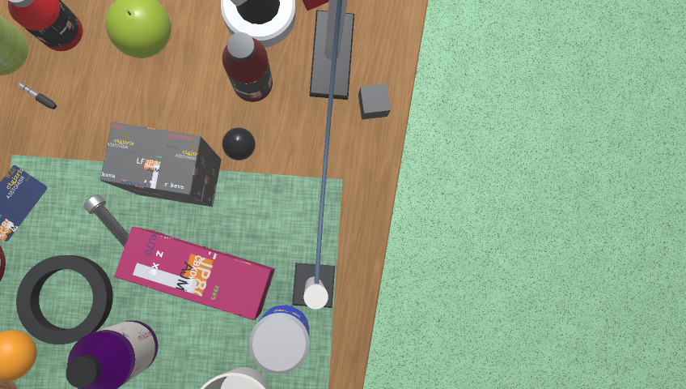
Of the plug located at 39,96 and the can located at 280,339, the more remote from the camera is the plug.
Looking through the camera, the bolt located at 106,217 is about 740 millimetres away.
Of point 447,157 and the box located at 161,164, the camera is closer to the box located at 161,164.
Point 187,187 appears at a camera distance of 620 millimetres.
Between the bolt located at 106,217 and the plug located at 39,96, the distance is 184 millimetres.
